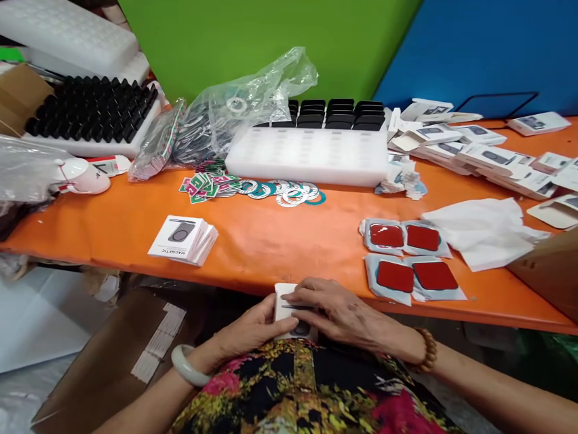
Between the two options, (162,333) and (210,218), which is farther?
(162,333)

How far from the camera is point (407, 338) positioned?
0.258 metres

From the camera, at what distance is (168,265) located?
0.384 metres

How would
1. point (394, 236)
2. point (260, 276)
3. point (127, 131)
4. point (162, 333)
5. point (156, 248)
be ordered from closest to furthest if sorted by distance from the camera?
point (156, 248) < point (260, 276) < point (394, 236) < point (127, 131) < point (162, 333)

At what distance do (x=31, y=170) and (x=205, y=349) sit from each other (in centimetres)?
52.7

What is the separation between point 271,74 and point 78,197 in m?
0.591

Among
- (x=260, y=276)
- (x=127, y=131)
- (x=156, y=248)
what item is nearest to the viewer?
(x=156, y=248)

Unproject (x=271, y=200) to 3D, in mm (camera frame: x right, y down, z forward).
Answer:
(-41, -49, 484)

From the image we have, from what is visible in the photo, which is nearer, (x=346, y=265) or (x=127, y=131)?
(x=346, y=265)

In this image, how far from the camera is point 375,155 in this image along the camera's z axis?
1.593 ft

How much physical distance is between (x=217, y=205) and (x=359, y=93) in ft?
1.629

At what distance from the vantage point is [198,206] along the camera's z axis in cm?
46.7

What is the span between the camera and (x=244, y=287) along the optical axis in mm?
391

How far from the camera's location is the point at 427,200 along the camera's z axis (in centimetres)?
51.8

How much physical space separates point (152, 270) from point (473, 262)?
1.899 ft

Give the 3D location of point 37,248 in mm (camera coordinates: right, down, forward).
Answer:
(-567, 96, 386)

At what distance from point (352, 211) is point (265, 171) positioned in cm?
22.5

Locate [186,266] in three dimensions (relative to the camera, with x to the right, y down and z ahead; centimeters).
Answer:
(-19.8, 12.8, 38.4)

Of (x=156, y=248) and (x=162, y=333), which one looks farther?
(x=162, y=333)

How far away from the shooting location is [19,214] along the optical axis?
404mm

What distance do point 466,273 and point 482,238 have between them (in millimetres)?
83

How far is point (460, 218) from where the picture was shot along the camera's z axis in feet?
1.462

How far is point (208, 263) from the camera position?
39.2 cm
